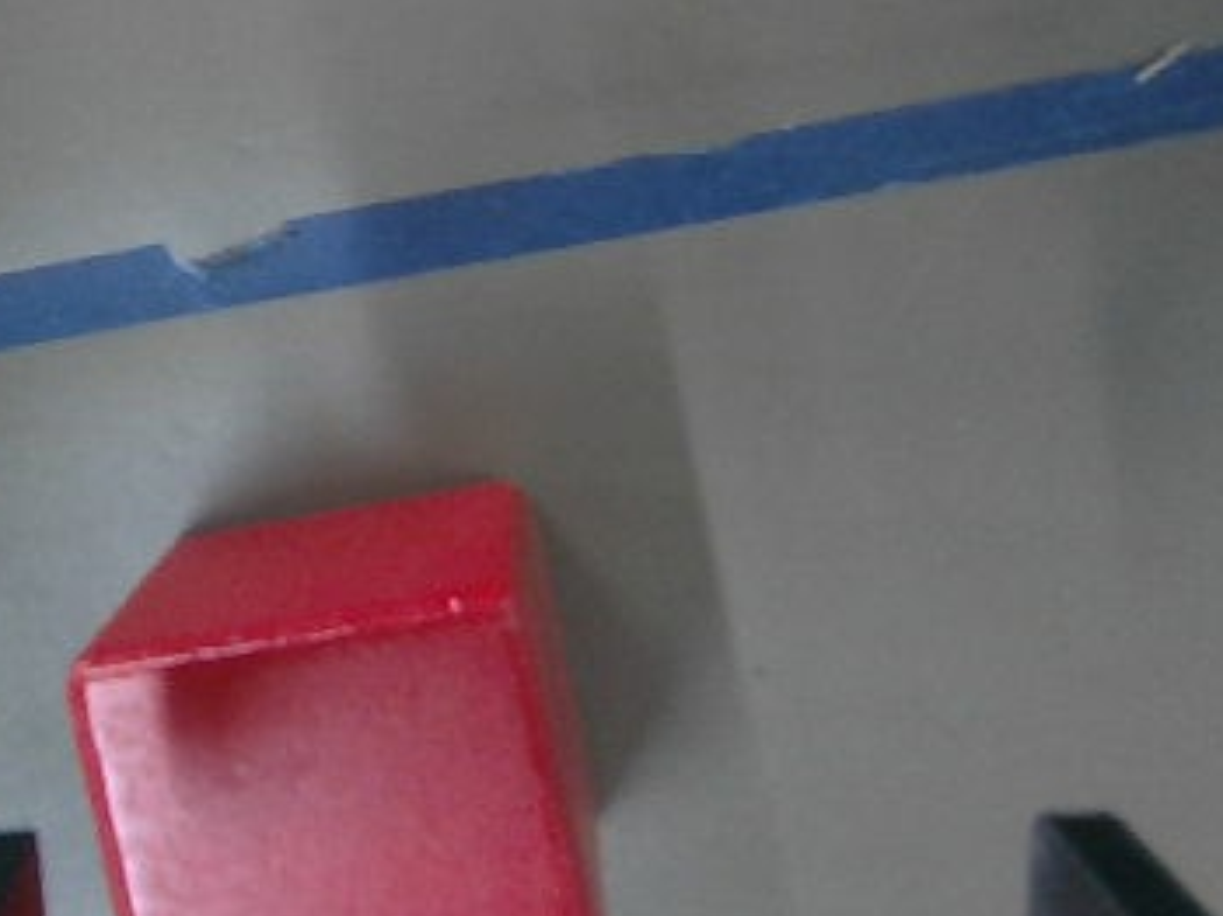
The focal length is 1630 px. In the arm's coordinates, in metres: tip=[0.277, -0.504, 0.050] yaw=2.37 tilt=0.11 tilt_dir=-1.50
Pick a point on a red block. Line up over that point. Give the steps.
Red block: at (323, 718)
Where the gripper would land: (526, 829)
Error right in the image ≈ -0.021 m
Error up in the image ≈ 0.012 m
Image right, in the arm's axes = (cos(yaw), sin(yaw)) = (cos(2.37), sin(2.37)) = (-0.717, 0.697)
Image up, in the arm's axes = (-sin(yaw), cos(yaw)) = (-0.697, -0.717)
Move = error right · image right + error up · image up = -0.021 · (-0.717, 0.697) + 0.012 · (-0.697, -0.717) = (0.007, -0.023) m
Goal = tip + move = (0.277, -0.504) + (0.007, -0.023) = (0.284, -0.527) m
Distance to move = √(0.007² + (-0.023)²) = 0.024 m
Already lined up (within 0.02 m)? 0.024 ≥ 0.02, so no
